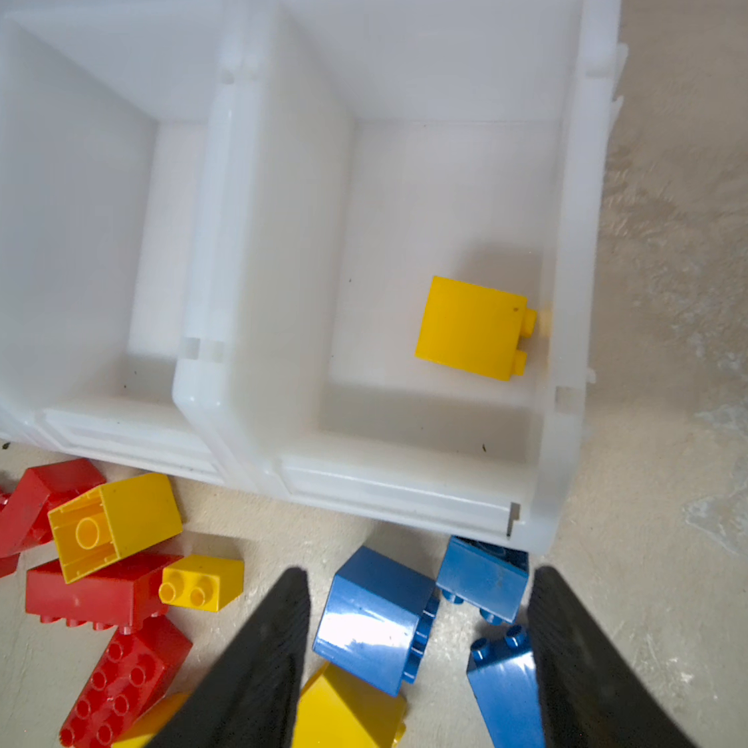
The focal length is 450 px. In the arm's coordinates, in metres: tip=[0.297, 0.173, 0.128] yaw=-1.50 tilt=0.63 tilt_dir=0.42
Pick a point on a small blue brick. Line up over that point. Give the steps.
Small blue brick: at (381, 605)
Spot straight below the gripper: (464, 513)
Gap right in the image ≈ -0.036 m
Gap up in the image ≈ -0.038 m
Image right, in the arm's axes = (cos(yaw), sin(yaw)) = (cos(-1.50), sin(-1.50)) = (0.071, -0.997)
Image up, in the arm's axes = (-sin(yaw), cos(yaw)) = (0.997, 0.071)
Move = gap right × image right + gap up × image up = -0.036 × (0.071, -0.997) + (-0.038) × (0.997, 0.071) = (-0.040, 0.033) m
New position = tip + move = (0.297, 0.173) + (-0.040, 0.033) = (0.257, 0.206) m
Length of the move = √((-0.040)² + 0.033²) = 0.052 m
Lined up already (within 0.02 m)? 0.052 ≥ 0.02, so no
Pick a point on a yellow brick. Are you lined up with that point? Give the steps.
Yellow brick: at (203, 583)
Spot straight below the gripper: (464, 513)
Gap right in the image ≈ -0.128 m
Gap up in the image ≈ -0.042 m
Image right, in the arm's axes = (cos(yaw), sin(yaw)) = (cos(-1.50), sin(-1.50)) = (0.071, -0.997)
Image up, in the arm's axes = (-sin(yaw), cos(yaw)) = (0.997, 0.071)
Move = gap right × image right + gap up × image up = -0.128 × (0.071, -0.997) + (-0.042) × (0.997, 0.071) = (-0.051, 0.125) m
New position = tip + move = (0.297, 0.173) + (-0.051, 0.125) = (0.246, 0.298) m
Length of the move = √((-0.051)² + 0.125²) = 0.135 m
Lined up (within 0.02 m)? 0.135 ≥ 0.02, so no
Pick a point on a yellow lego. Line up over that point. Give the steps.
Yellow lego: at (478, 320)
Spot straight below the gripper: (464, 513)
Gap right in the image ≈ 0.006 m
Gap up in the image ≈ 0.068 m
Image right, in the arm's axes = (cos(yaw), sin(yaw)) = (cos(-1.50), sin(-1.50)) = (0.071, -0.997)
Image up, in the arm's axes = (-sin(yaw), cos(yaw)) = (0.997, 0.071)
Move = gap right × image right + gap up × image up = 0.006 × (0.071, -0.997) + 0.068 × (0.997, 0.071) = (0.068, -0.001) m
New position = tip + move = (0.297, 0.173) + (0.068, -0.001) = (0.365, 0.172) m
Length of the move = √(0.068² + (-0.001)²) = 0.068 m
Lined up already (within 0.02 m)? 0.068 ≥ 0.02, so no
